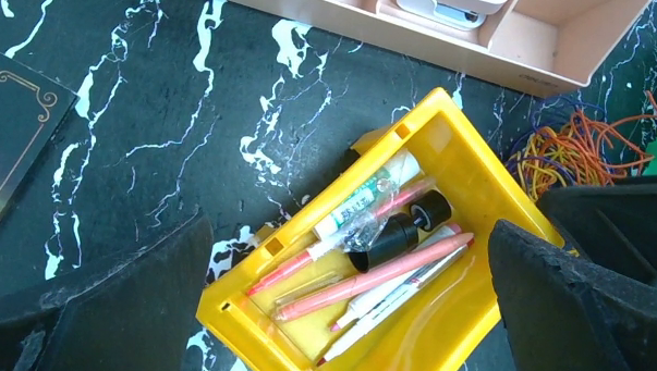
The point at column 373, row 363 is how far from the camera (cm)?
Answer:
The point at column 373, row 363 sits about 30.1 cm away.
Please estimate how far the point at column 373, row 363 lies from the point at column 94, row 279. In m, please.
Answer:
Looks like 0.239 m.
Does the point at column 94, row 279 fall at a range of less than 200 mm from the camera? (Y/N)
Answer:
Y
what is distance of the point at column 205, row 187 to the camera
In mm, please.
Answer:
Estimated at 297 mm.
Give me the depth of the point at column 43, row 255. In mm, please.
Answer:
The camera is 276 mm from the point at column 43, row 255.
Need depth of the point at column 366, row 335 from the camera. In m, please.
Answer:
I'd estimate 0.314 m.
